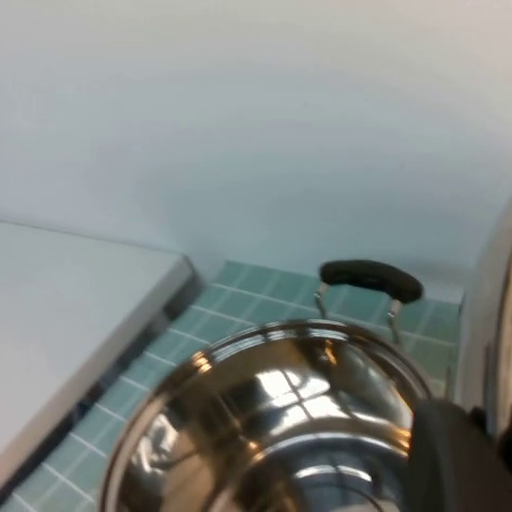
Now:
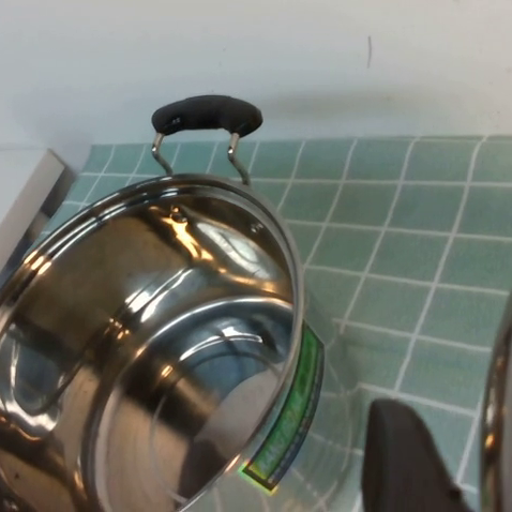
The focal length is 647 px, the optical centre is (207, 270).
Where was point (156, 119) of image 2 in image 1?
[324, 271]
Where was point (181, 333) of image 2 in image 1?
[299, 453]
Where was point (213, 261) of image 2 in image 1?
[343, 398]
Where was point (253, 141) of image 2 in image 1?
hidden
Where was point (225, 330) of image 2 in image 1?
[340, 462]
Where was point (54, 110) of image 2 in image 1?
[203, 226]
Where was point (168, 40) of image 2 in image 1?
[331, 197]
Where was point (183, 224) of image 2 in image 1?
[325, 360]
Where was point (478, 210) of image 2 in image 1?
out of view
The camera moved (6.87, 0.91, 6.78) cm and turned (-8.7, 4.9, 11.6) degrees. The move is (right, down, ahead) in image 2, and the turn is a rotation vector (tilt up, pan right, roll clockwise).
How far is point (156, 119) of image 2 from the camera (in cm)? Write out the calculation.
In image 1: (324, 271)
Lens distortion: small
Without the rotation = (324, 271) rotated by (8.7, -4.9, -11.6) degrees = (257, 155)
Shift in x = 257 - 156 = 101 px
Pixels from centre = 257 - 207 = 50 px
Depth = (focal length * move right - pixels from centre * move ahead) / shift = (647 * 6.87 - 50 * 6.78) / 101 = (4444.89 - 339) / 101 = 4105.89 / 101 = 40.7 cm
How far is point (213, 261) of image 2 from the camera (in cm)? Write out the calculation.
In image 1: (343, 398)
Lens distortion: small
Without the rotation = (343, 398) rotated by (8.7, -4.9, -11.6) degrees = (297, 274)
Shift in x = 297 - 213 = 84 px
Pixels from centre = 297 - 207 = 90 px
Depth = (focal length * move right - pixels from centre * move ahead) / shift = (647 * 6.87 - 90 * 6.78) / 84 = (4444.89 - 610.2) / 84 = 3834.69 / 84 = 45.7 cm
